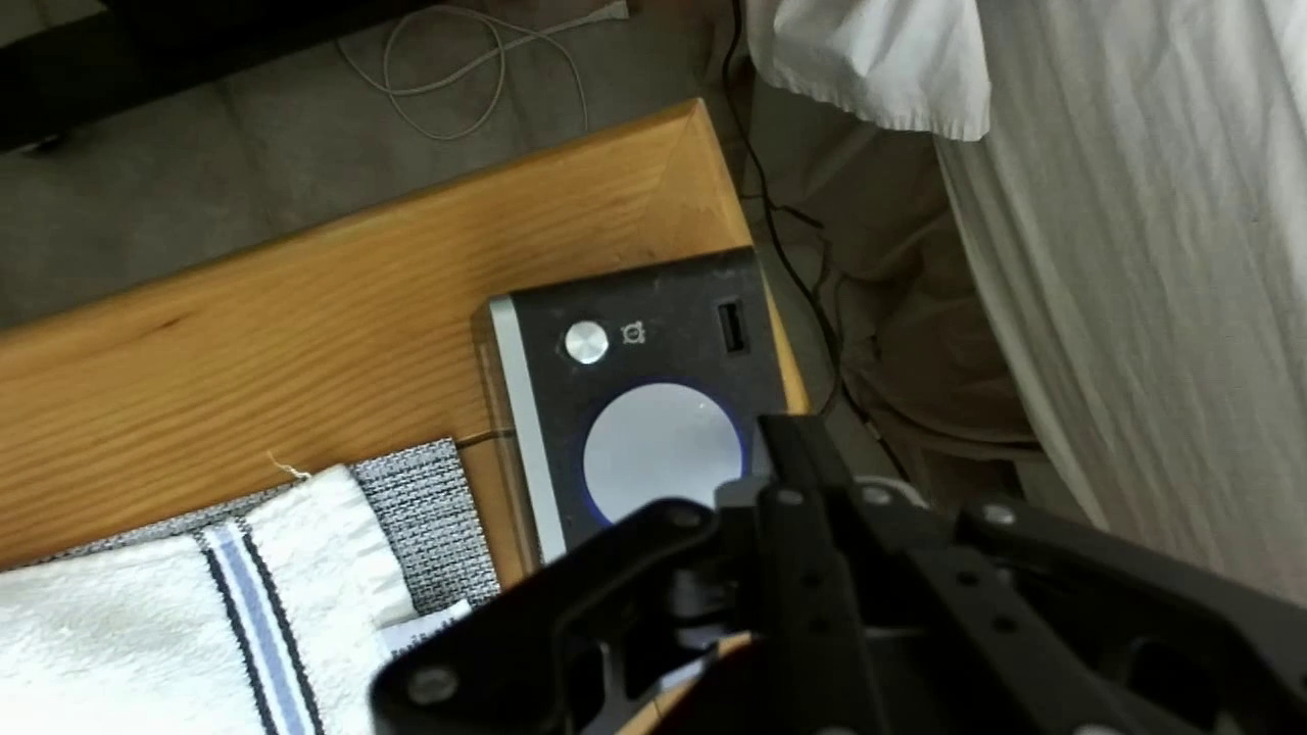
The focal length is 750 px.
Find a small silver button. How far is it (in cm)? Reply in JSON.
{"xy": [585, 342], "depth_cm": 18.5}
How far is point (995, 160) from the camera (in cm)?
50.1
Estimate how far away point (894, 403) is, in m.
0.809
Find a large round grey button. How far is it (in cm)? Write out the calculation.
Position in the image: (665, 450)
Edge pixels: (582, 461), (736, 434)
Span in pixels = √((736 − 582)² + (461 − 434)²) = 156 px
True span ≈ 3.9 cm
Depth = focal length × true span ÷ span in pixels = 750 × 3.9 ÷ 156 = 18.8 cm
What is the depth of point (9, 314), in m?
0.846
